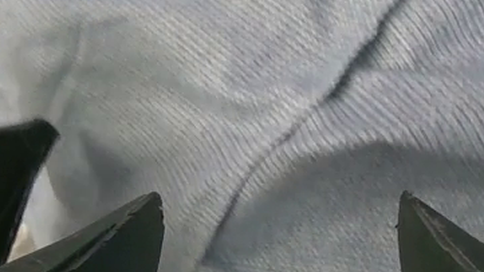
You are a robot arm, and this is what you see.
Operator: Tell me the along-axis distance from the gripper's tips to the fabric at 278,26.
Robot: Roughly 8.5cm ahead of the tips.
